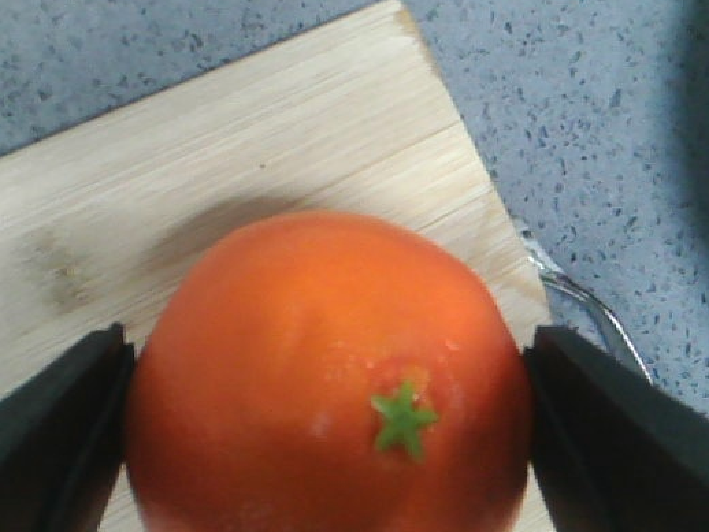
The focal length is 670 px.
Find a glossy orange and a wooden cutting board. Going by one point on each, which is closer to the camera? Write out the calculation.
Glossy orange: at (314, 315), depth ≈ 9.1 cm
Wooden cutting board: at (70, 237), depth ≈ 14.0 cm
Comparison: 9.1 < 14.0
Closer: glossy orange
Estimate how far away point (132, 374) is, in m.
0.107
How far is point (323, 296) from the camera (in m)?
0.093
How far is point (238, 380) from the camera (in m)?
0.088
